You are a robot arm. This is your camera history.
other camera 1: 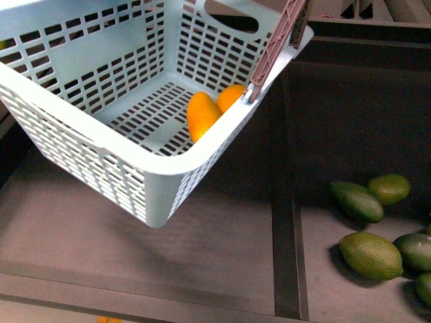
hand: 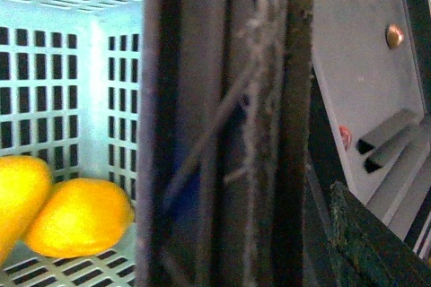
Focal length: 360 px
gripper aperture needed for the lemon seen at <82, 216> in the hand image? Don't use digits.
three inches
